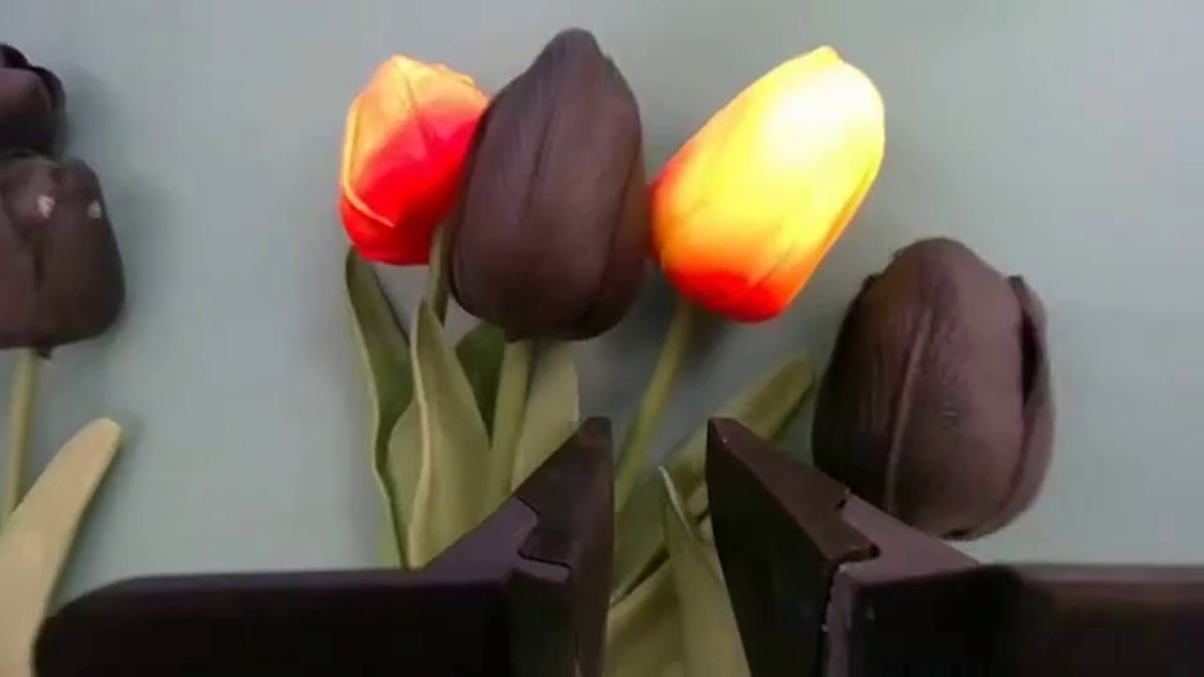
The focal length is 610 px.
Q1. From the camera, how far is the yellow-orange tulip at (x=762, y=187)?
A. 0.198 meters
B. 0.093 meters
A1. B. 0.093 meters

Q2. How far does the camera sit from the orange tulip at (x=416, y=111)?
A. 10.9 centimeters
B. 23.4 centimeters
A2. A. 10.9 centimeters

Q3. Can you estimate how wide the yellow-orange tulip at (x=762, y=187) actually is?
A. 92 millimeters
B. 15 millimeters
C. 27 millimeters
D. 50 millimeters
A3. C. 27 millimeters

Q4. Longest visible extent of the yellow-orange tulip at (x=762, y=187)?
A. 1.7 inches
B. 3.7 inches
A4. A. 1.7 inches

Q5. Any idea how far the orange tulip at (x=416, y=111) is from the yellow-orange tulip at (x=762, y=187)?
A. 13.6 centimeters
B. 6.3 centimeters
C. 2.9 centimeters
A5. B. 6.3 centimeters

